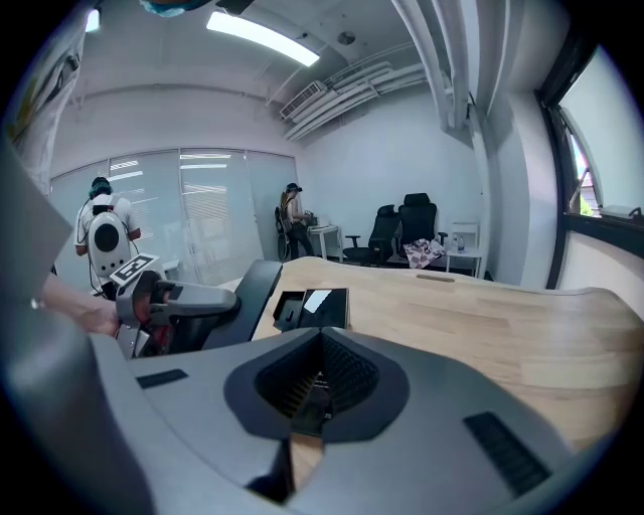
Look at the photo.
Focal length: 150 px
Please determine whether the surface at 268,248 is closer to the camera than the table stand black office chairs @ 405,228.
no
So how far is the person @ 293,226 from the table stand black office chairs @ 405,228? Roughly is fine. Use a full sentence.
The person @ 293,226 and the table stand black office chairs @ 405,228 are 1.7m apart.
Distance, the surface at 398,128 to the surface at 268,248? Roughly is fine. Use a full sentence.
The direct distance between the surface at 398,128 and the surface at 268,248 works out to 3.0m.
Which is the more distant of the surface at 346,114 and the surface at 435,131? Use a full sentence.
Checking the surface at 346,114 against the surface at 435,131, the farther from the camera turns out to be the surface at 346,114.
What's nearer the camera in this picture, the surface at 398,128 or the surface at 317,146? Use a full sentence.
Between the surface at 317,146 and the surface at 398,128, the nearer to the camera turns out to be the surface at 398,128.
The surface at 435,131 is how far from the surface at 399,154? Roughly is fine. Use a full sentence.
From the surface at 399,154 to the surface at 435,131 it is 0.6m.
Please tell me the depth of the person @ 293,226 as seen from the camera. Roughly is fine. Use a full sentence.
Along the camera's viewing axis, the person @ 293,226 is 2.5m out.
